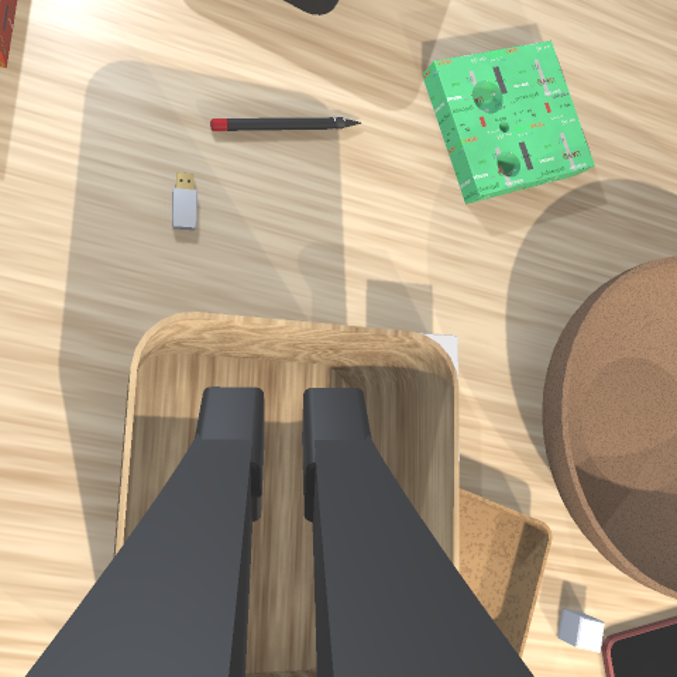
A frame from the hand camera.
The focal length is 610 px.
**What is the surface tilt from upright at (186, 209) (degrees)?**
roughly 90°

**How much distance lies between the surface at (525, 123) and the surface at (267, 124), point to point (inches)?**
roughly 8.2 inches

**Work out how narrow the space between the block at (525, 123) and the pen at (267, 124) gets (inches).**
roughly 2.6 inches

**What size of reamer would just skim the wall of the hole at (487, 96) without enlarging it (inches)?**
roughly 1.1 inches

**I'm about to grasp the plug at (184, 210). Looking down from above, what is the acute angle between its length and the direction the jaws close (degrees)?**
roughly 89°

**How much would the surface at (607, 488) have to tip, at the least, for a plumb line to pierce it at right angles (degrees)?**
roughly 20°

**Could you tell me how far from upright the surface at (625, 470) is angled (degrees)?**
roughly 90°

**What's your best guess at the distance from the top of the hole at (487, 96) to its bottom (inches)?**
roughly 0.4 inches

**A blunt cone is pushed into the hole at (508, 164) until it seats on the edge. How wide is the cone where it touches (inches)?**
roughly 0.8 inches

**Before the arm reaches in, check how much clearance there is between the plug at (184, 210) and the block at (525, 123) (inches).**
roughly 8.0 inches

